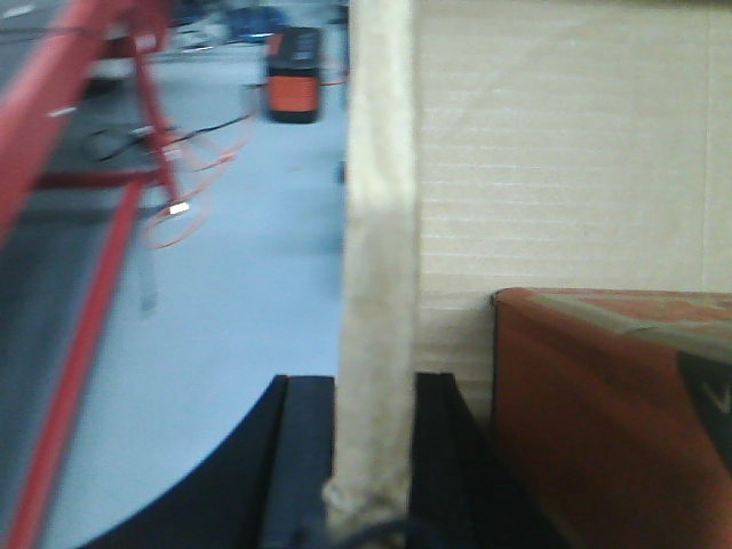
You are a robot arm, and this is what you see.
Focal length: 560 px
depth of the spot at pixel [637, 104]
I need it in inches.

It's roughly 10.4 inches from the lens.

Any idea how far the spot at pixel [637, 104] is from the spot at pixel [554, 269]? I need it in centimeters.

roughly 8.5 centimeters

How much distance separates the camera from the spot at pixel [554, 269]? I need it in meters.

The depth is 0.261 meters.

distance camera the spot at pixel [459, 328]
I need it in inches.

About 10.3 inches from the camera.

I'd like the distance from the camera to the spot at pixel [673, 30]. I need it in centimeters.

About 26.2 centimeters from the camera.

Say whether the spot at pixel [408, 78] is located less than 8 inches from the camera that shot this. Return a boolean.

True

